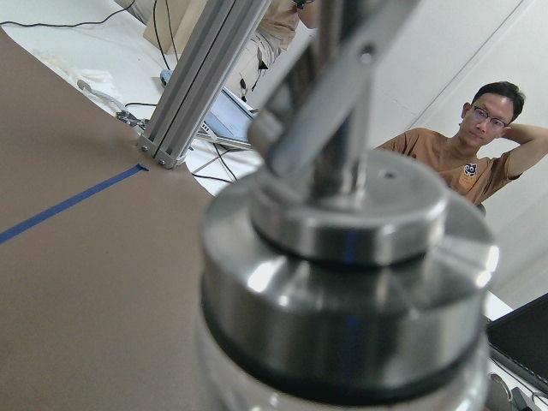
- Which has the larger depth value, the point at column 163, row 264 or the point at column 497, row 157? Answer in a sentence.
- When the point at column 163, row 264 and the point at column 497, row 157 are compared by camera distance, the farther is the point at column 497, row 157.
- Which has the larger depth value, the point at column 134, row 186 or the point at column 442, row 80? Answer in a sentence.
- When the point at column 134, row 186 and the point at column 442, row 80 are compared by camera distance, the farther is the point at column 442, row 80.
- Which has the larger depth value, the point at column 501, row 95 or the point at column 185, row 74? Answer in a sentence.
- When the point at column 501, row 95 and the point at column 185, row 74 are compared by camera distance, the farther is the point at column 501, row 95.
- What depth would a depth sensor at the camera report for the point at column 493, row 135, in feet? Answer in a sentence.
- The point at column 493, row 135 lies at roughly 5.0 ft from the camera.
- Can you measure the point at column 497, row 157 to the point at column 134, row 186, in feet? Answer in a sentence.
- The point at column 497, row 157 and the point at column 134, row 186 sit about 5.3 ft from each other.
